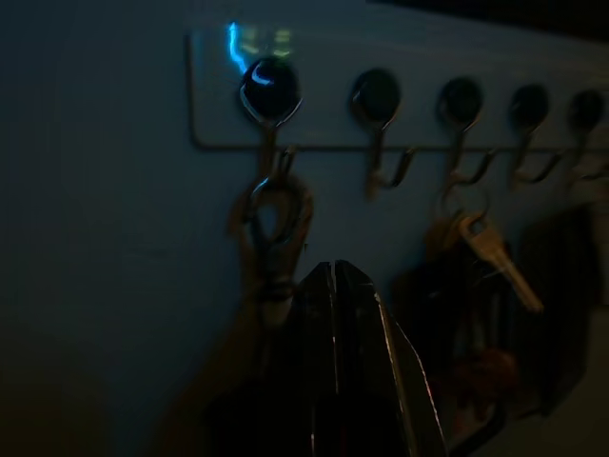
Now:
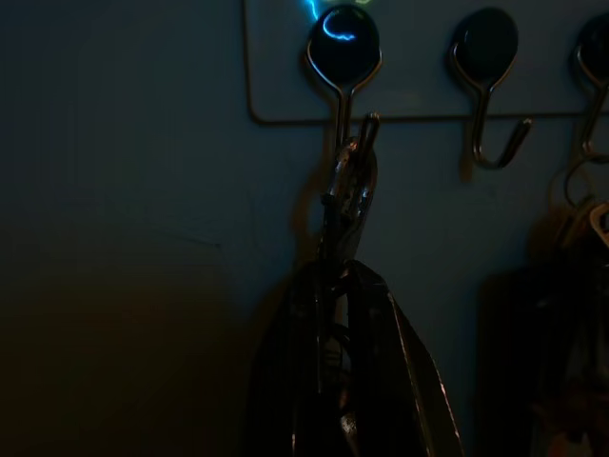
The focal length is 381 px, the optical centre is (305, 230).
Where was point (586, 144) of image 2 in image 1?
[454, 171]
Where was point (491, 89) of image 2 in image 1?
[384, 127]
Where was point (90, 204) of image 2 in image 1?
[42, 217]
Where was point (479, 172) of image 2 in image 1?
[379, 192]
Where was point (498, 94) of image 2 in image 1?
[389, 132]
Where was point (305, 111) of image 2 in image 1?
[241, 140]
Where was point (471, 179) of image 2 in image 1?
[373, 197]
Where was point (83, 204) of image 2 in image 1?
[34, 217]
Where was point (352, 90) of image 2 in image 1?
[277, 125]
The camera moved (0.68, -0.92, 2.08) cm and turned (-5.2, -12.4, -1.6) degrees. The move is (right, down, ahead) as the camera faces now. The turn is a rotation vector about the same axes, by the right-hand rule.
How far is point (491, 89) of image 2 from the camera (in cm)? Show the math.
Match in image 1: (384, 127)
Lens distortion: small
Corrected for the turn = (384, 127) rotated by (5.2, 12.4, 1.6) degrees = (483, 83)
Disparity in x = 483 − 491 = -8 px, too small to triangulate
Estimated depth ≈ 11.0 cm
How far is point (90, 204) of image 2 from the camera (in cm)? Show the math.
Match in image 1: (42, 217)
Lens distortion: small
Corrected for the turn = (42, 217) rotated by (5.2, 12.4, 1.6) degrees = (149, 180)
Disparity in x = 149 − 90 = 59 px
Pixels from centre = 149 − 305 = -156 px
Depth = (focal length × move right − pixels from centre × move ahead) / disparity = (381 × 0.68 − (-156) × 2.08) / 59 = (259.08 − (-324.48)) / 59 = 583.56 / 59 = 9.9 cm
